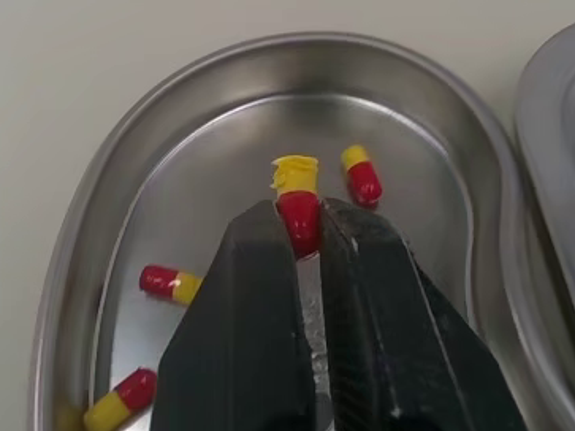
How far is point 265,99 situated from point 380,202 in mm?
47

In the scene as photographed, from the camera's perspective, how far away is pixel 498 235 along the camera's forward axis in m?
0.155

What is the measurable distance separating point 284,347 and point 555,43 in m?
0.147

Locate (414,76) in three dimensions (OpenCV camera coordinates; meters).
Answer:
(0.036, -0.040, 0.177)

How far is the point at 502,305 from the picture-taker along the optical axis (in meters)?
0.148

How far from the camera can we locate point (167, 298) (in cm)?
16.2

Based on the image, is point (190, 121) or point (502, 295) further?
point (190, 121)

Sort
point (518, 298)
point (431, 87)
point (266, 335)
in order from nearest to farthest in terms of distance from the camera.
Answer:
point (266, 335), point (518, 298), point (431, 87)

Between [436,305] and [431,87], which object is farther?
[431,87]

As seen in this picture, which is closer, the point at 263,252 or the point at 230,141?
the point at 263,252

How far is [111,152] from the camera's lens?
6.61 inches

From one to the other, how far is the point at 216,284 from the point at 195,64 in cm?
12.0

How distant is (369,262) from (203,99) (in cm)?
11.9

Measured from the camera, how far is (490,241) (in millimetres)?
157

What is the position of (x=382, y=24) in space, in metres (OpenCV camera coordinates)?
(0.033, -0.066, 0.214)

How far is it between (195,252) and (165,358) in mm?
102

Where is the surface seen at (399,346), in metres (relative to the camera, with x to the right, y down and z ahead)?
(0.012, 0.013, 0.066)

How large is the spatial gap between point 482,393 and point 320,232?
1.74 inches

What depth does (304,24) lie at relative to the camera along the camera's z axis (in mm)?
215

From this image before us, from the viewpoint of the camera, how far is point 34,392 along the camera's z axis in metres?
0.132

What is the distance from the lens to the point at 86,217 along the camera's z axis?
0.516ft

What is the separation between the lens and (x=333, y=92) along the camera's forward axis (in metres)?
0.187

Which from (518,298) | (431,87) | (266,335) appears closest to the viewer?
(266,335)
